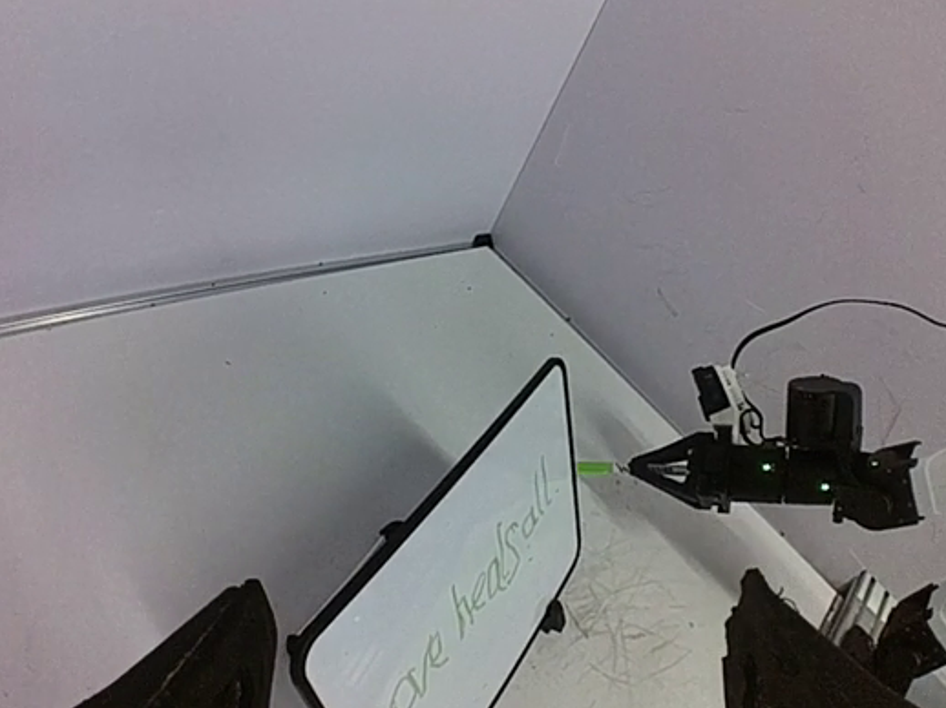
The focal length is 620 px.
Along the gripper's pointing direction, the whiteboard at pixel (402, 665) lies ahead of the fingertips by 12 centimeters.
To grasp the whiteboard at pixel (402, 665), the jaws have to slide left.
